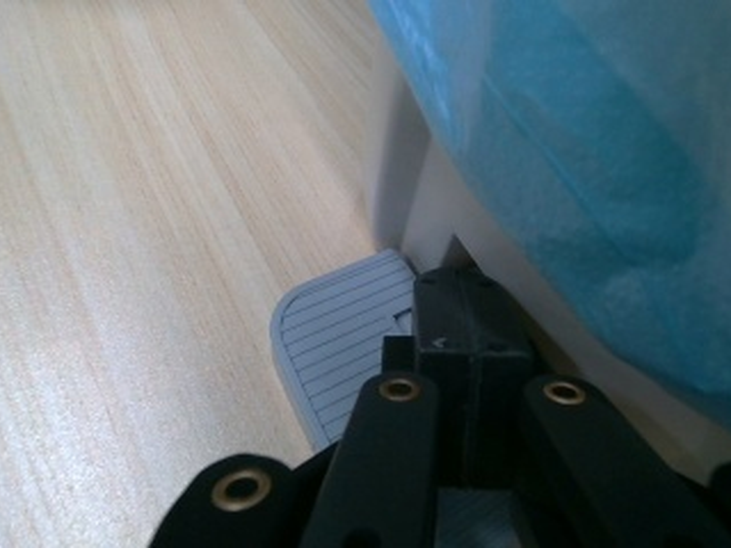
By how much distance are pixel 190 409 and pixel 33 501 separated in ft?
0.099

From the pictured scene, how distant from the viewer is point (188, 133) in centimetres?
14.9

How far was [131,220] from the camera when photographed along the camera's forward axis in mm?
131

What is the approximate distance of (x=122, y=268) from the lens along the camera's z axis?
123 mm

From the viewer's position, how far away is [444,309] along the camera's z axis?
8.2 centimetres

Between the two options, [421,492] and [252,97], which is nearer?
[421,492]

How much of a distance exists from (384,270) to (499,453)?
55mm

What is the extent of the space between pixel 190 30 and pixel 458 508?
6.74 inches

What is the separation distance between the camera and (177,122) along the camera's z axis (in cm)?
15.1

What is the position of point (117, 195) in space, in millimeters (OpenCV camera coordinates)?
(-64, -21, 134)

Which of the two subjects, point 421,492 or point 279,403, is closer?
point 421,492

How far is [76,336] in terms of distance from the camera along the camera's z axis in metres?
0.113

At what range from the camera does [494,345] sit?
0.072 m

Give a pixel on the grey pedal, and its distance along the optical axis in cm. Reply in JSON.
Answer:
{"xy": [334, 332], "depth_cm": 11.0}

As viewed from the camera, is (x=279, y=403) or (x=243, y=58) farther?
(x=243, y=58)

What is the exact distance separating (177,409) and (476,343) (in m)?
0.068

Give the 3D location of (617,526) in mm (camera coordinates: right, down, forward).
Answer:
(23, 23, 44)

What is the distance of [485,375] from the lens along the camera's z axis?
2.80 inches
